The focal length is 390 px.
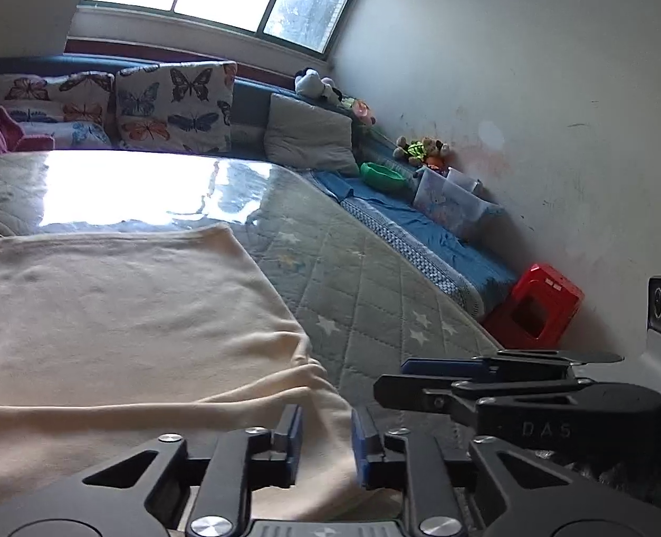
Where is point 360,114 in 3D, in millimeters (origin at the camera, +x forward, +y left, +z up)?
(2564, -203, 1071)

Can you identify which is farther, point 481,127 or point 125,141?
point 481,127

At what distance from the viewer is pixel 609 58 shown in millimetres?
1483

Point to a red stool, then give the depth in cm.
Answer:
(536, 313), 166.4 cm

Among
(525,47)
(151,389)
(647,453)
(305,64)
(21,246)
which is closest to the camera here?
(647,453)

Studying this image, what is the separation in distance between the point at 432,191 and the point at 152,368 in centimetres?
204.2

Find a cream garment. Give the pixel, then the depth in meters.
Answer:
[114,328], 0.236 meters

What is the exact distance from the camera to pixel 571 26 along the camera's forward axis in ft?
5.261

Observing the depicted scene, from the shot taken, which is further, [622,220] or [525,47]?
[525,47]

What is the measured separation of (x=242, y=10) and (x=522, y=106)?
2.060 m

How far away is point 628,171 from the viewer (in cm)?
150.8

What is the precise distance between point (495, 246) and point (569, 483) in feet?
7.323

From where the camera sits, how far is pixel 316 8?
273.3 centimetres

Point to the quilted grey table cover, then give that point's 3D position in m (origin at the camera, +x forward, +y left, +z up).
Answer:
[377,286], at (0.450, -0.055, -0.021)

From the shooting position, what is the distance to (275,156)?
2.077 m

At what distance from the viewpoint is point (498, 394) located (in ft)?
0.501

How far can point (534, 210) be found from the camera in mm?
1919

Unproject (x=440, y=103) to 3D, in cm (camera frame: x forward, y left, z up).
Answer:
(232.8, -70.6, 109.5)

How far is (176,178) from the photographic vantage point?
51.9cm

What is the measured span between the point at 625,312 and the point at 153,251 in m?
2.047
